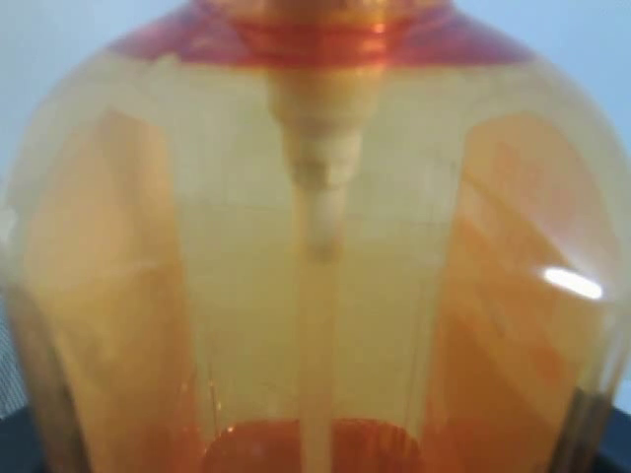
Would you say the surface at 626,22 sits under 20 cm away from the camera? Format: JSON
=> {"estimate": false}
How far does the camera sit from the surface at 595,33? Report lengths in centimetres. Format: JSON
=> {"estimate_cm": 37}
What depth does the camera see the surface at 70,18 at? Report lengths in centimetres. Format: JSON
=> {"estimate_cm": 39}
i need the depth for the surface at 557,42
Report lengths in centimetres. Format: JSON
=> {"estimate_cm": 38}
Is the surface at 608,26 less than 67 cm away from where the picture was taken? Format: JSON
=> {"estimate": true}
